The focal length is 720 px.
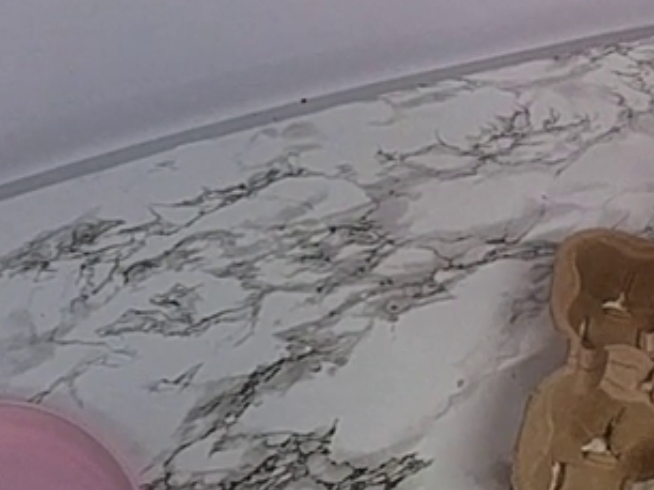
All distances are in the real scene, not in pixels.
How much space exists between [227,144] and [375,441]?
0.926ft

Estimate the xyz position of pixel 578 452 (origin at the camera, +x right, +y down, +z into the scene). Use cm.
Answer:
(14.1, 11.7, 38.0)

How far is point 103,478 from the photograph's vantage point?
0.355 m

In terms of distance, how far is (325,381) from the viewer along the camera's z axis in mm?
420

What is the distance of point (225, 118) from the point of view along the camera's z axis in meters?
0.622

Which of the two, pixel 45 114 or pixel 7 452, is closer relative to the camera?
pixel 7 452

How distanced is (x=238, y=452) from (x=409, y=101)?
35.0 cm

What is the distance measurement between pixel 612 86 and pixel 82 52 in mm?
472

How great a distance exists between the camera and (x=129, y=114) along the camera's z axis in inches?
22.81

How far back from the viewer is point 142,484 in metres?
0.373

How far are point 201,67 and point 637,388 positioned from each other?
1.351 feet

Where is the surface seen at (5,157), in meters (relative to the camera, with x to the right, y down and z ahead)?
(-0.265, -0.072, 0.553)

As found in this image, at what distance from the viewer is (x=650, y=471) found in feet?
1.185

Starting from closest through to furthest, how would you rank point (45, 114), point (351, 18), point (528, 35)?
1. point (45, 114)
2. point (351, 18)
3. point (528, 35)

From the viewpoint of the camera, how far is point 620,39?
27.62 inches

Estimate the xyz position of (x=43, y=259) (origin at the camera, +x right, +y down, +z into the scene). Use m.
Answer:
(-0.201, 0.011, 0.488)

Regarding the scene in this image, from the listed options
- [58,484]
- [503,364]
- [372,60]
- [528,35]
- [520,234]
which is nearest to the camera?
[58,484]

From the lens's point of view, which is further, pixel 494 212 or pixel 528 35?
pixel 528 35

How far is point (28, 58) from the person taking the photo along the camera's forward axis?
1.662 feet

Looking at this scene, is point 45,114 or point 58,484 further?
point 45,114

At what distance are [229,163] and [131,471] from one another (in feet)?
0.858

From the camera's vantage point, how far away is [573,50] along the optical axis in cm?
67.9

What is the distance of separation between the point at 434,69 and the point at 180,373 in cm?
40.2
